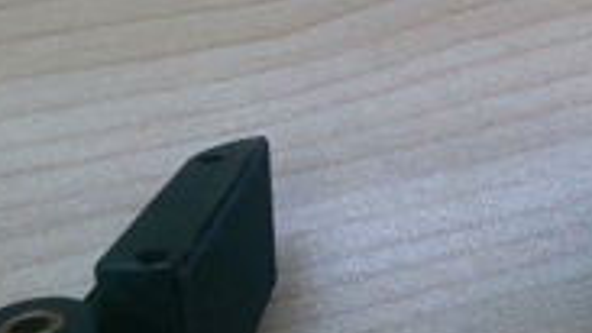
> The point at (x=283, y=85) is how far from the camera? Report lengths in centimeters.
13.0cm
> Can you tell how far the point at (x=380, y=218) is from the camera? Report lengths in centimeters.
11.5cm
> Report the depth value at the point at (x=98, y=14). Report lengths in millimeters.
143mm
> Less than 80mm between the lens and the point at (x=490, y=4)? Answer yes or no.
no
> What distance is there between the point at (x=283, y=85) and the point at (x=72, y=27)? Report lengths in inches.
1.7in
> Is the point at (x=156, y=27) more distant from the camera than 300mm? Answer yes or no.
no
